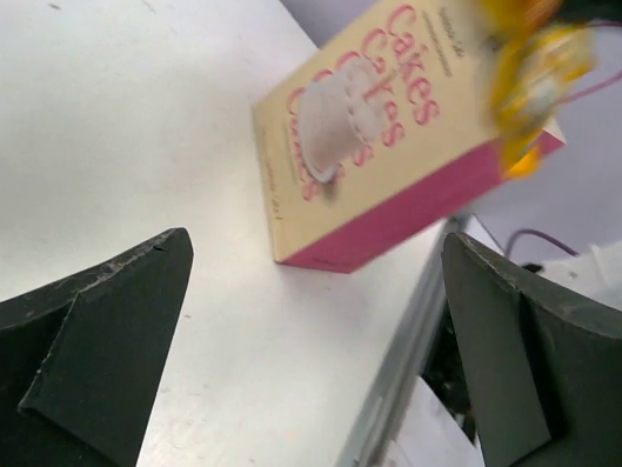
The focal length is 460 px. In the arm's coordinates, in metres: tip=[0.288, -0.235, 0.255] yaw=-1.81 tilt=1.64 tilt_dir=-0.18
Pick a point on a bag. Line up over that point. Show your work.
Bag: pixel (348, 193)
Where the gripper would land: (61, 420)
Error right in the image ~ 0.134 m
Error up in the image ~ 0.192 m
Image right, in the arm's axes = (cos(yaw), sin(yaw)) = (cos(-1.81), sin(-1.81)) = (-0.237, -0.972)
Image up, in the arm's axes = (-sin(yaw), cos(yaw)) = (0.972, -0.237)
Move = error right * image right + error up * image up = 0.134 * (-0.237, -0.972) + 0.192 * (0.972, -0.237) = (0.155, -0.176) m
Goal = tip + move = (0.288, -0.235) + (0.155, -0.176) = (0.443, -0.411) m
Length of the move = sqrt(0.155**2 + (-0.176)**2) = 0.235 m
Already lined up (within 0.02 m)? 0.235 >= 0.02, so no
